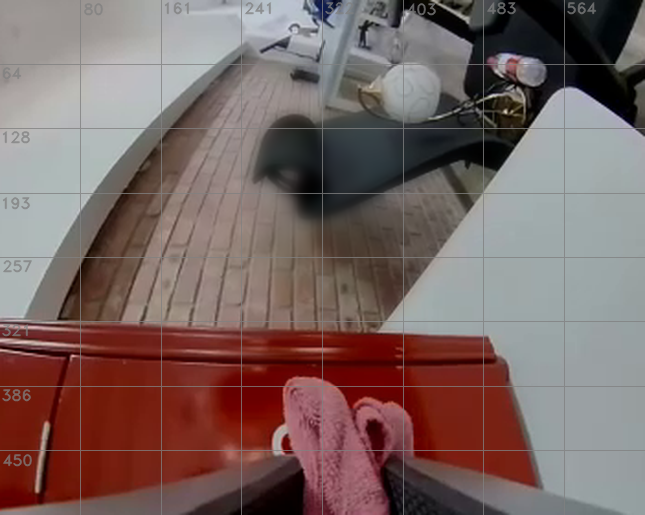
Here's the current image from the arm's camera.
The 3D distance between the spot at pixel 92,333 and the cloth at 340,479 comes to 0.159 m.
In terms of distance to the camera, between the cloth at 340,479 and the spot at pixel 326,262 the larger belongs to the spot at pixel 326,262.
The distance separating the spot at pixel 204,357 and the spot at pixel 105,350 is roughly 0.060 m.
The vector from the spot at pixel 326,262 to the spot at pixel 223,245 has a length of 0.293 m.
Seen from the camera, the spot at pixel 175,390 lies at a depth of 0.126 m.
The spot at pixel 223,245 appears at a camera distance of 0.778 m.
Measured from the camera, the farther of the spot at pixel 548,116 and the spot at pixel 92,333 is the spot at pixel 548,116.
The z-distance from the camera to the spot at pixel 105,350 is 0.133 m.
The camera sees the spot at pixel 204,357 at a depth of 0.142 m.
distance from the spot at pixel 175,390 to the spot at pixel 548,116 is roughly 0.321 m
